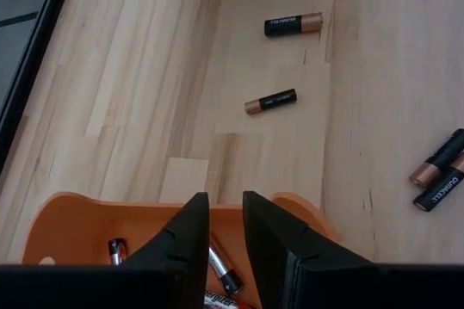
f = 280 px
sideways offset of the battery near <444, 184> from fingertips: Right: 14cm
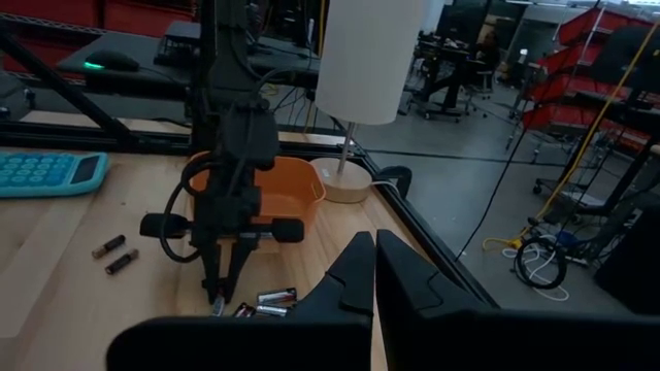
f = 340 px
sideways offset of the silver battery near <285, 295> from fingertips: Left: 7cm
